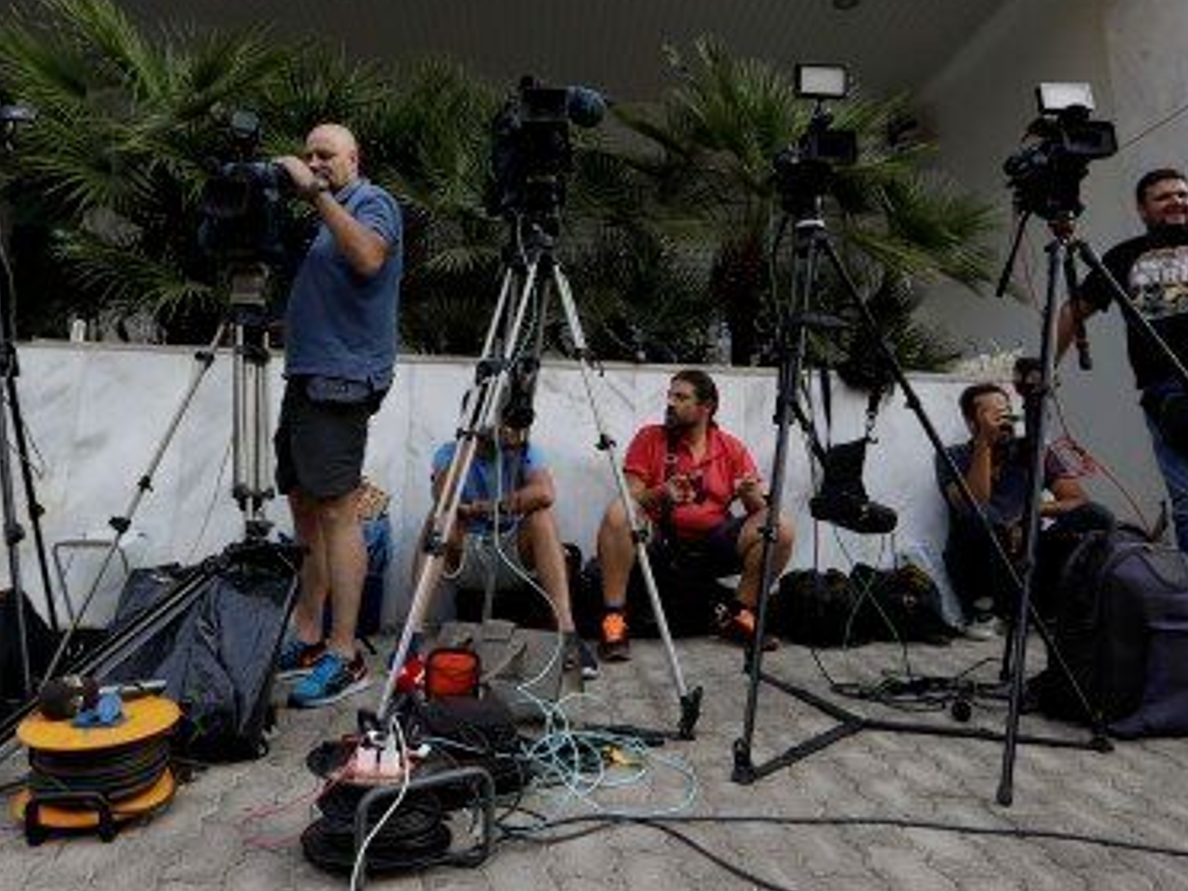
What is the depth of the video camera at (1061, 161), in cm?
220.3
